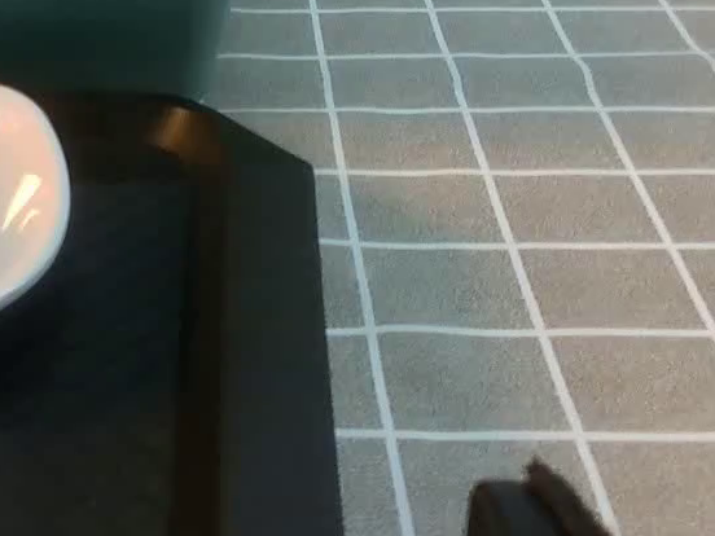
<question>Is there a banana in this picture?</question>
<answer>No, there is no banana in view.</answer>
<question>What's the straight distance from the spot at (645, 198) over to point (610, 188), in m?</question>
<answer>Straight line: 0.012 metres.</answer>
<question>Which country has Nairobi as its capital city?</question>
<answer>Kenya</answer>
<question>Pick the farther one: point (397, 168) or point (237, 325).</question>
<answer>Point (397, 168) lies farther out.</answer>
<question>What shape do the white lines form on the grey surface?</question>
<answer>The white lines form a grid of four-sided boxes.</answer>
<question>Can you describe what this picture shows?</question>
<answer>A black tray with a shiny white rounded object on it sits beside a grey surface crossed by white lines, with a dark green object behind and a blurry dark shape at the bottom edge.</answer>
